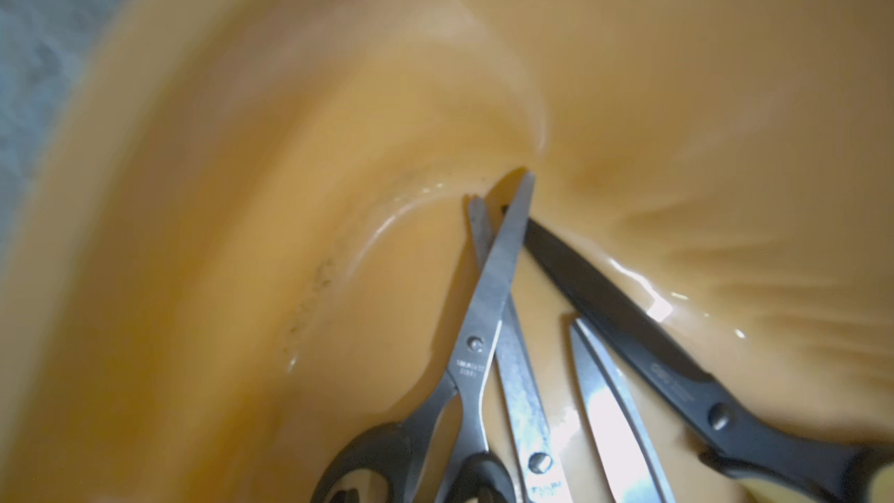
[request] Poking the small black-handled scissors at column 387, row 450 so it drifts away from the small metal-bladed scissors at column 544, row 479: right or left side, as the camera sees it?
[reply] Right.
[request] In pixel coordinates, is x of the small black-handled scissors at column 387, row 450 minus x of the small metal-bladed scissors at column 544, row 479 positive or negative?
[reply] Negative.
